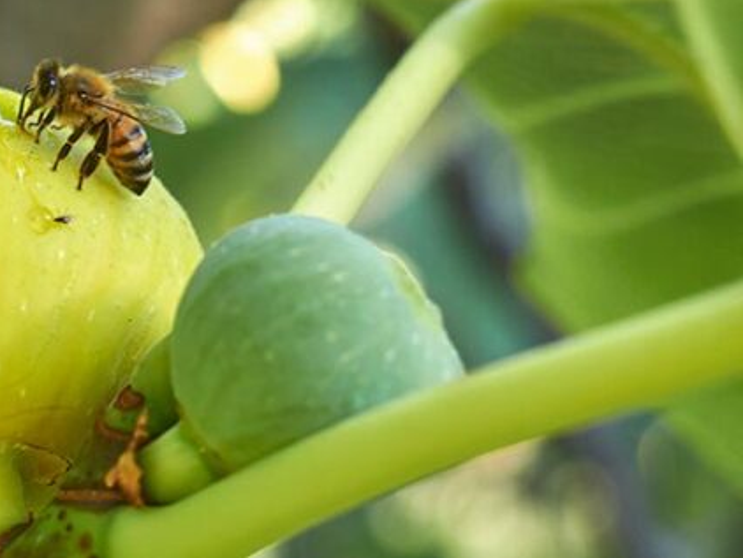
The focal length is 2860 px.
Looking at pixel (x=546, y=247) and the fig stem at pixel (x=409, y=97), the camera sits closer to the fig stem at pixel (x=409, y=97).
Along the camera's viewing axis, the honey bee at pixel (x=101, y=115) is 9 in out.
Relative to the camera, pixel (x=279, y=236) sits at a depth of 8 in.
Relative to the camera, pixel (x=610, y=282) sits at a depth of 14 in.
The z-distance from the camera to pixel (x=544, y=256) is 14 in.
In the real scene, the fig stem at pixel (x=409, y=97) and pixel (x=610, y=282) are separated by 4 in, point to point.
